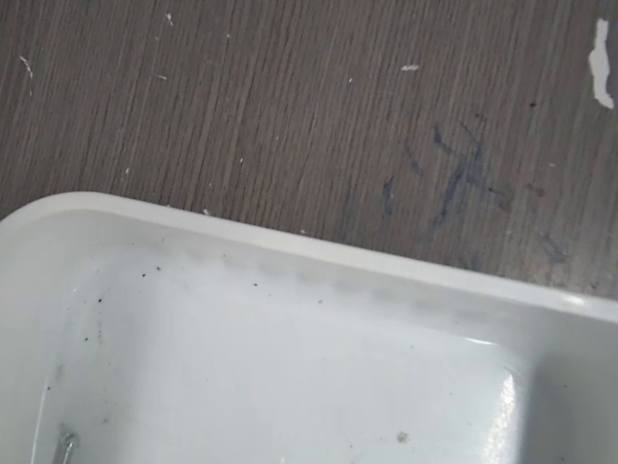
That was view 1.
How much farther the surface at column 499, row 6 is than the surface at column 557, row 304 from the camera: 8.0 cm.
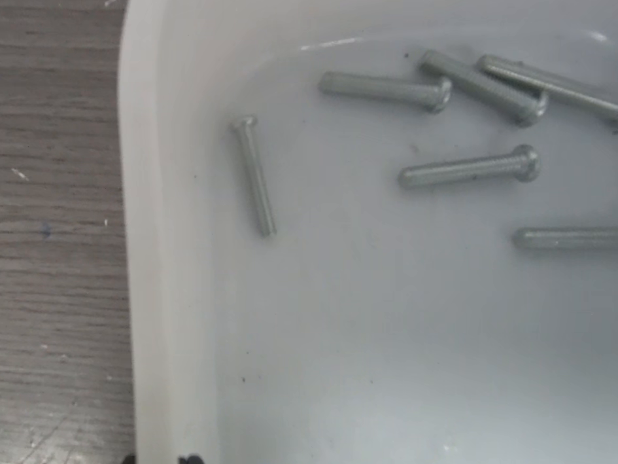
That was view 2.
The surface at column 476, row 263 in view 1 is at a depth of 22.4 cm.
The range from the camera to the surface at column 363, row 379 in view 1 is 21.1 cm.
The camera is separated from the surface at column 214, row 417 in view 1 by 20.3 cm.
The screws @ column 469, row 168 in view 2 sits 14.3 cm from the camera.
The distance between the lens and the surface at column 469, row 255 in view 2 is 14.4 cm.
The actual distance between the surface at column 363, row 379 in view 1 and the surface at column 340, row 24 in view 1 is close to 14.0 cm.
